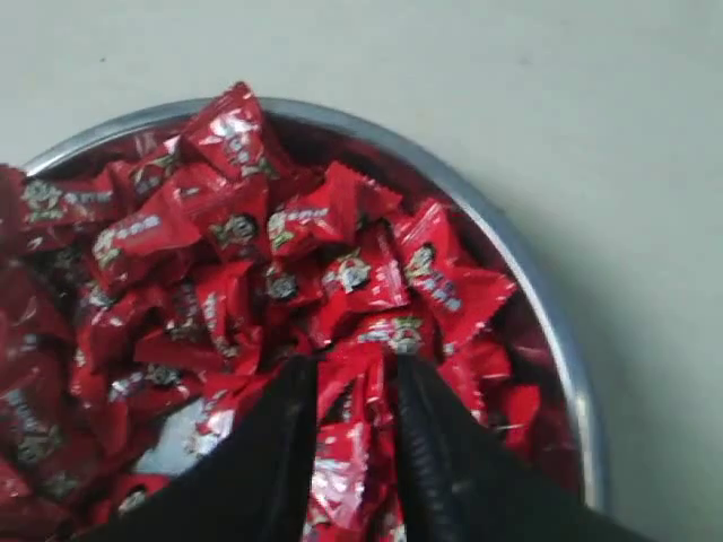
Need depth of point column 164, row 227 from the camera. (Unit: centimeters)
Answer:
19 cm
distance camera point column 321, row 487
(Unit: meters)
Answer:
0.17 m
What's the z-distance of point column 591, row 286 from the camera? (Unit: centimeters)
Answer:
21 cm
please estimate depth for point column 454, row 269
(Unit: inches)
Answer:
7 in
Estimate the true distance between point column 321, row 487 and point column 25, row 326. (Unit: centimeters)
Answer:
11 cm
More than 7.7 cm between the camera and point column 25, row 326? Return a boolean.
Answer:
true
